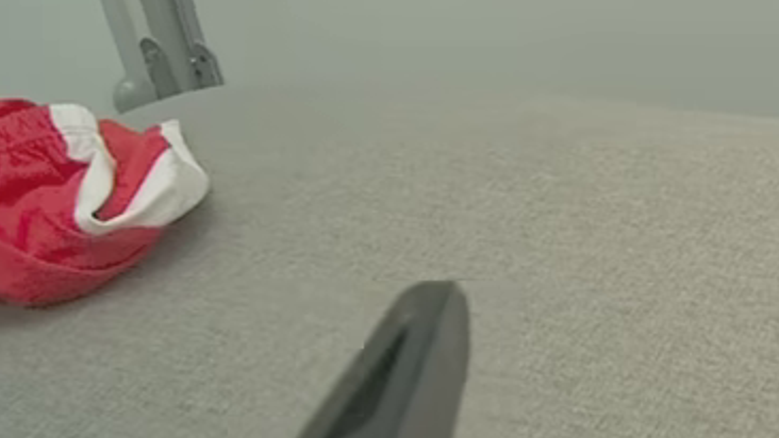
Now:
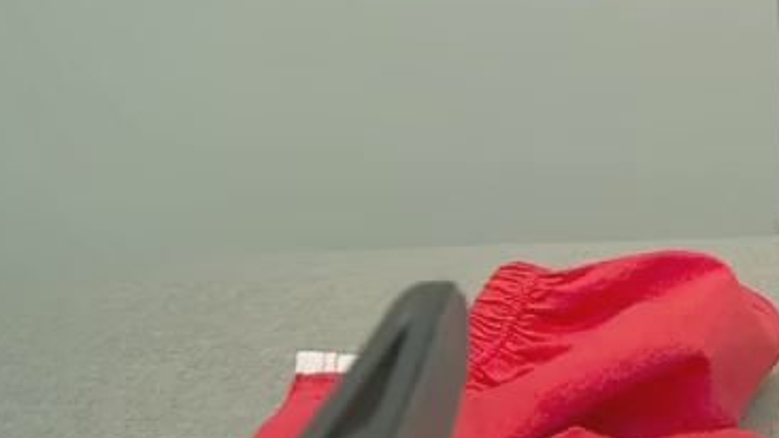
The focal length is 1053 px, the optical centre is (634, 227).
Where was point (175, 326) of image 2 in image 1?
[517, 154]
